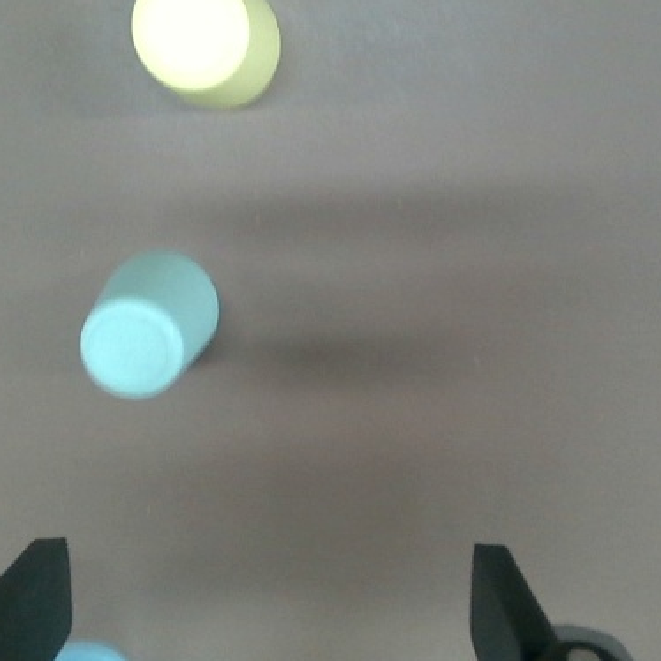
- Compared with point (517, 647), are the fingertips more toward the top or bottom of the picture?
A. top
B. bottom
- A. top
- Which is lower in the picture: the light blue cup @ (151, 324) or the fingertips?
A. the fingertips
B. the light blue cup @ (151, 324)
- A. the fingertips
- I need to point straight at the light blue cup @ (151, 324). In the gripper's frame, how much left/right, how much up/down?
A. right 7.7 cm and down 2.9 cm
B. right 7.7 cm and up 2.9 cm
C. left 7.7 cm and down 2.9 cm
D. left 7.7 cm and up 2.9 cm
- D. left 7.7 cm and up 2.9 cm
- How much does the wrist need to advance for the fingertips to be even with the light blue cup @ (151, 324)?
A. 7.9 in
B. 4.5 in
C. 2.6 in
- A. 7.9 in
